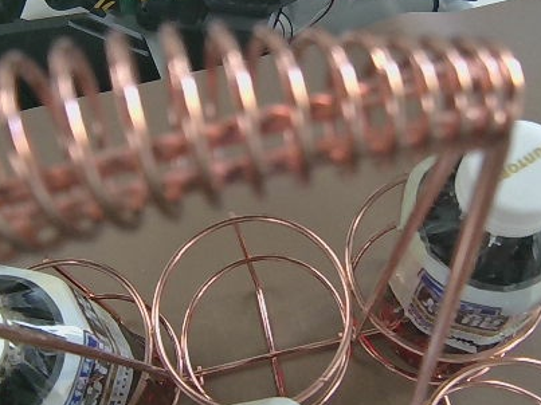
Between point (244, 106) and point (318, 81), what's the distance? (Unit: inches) 15.7
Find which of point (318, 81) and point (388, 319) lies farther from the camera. point (318, 81)
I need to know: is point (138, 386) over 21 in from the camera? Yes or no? no
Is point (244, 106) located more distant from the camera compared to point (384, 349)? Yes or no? no
